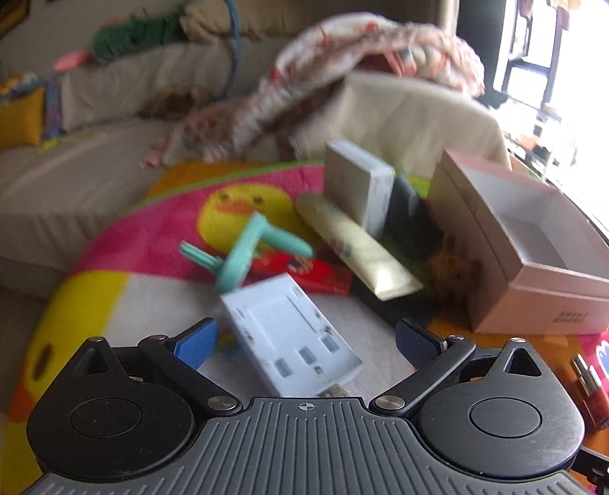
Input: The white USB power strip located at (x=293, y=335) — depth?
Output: Approx. 14.6 cm.
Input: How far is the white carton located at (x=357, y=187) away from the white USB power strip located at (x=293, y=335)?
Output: Approx. 12.6 cm.
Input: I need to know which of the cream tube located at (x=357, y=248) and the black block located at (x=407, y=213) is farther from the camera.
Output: The black block.
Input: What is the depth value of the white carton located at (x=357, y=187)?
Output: Approx. 21.5 cm.
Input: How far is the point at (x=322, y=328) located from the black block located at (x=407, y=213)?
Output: Approx. 13.3 cm.
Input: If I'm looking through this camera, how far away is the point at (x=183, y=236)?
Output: Approx. 22.0 cm.
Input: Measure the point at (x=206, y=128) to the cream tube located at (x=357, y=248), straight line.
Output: Approx. 51.2 cm.
